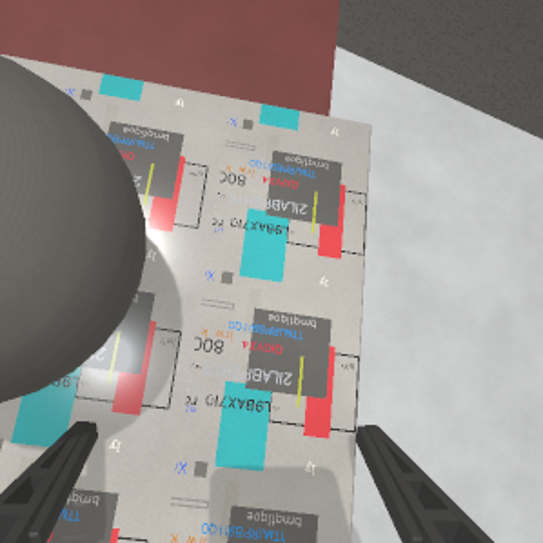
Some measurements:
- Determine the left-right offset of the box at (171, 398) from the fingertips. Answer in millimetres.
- Left by 16 millimetres
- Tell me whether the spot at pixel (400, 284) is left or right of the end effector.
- Right
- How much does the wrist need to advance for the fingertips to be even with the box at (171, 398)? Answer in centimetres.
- About 0.9 centimetres
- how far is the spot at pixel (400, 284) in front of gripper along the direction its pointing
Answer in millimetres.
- About 133 millimetres
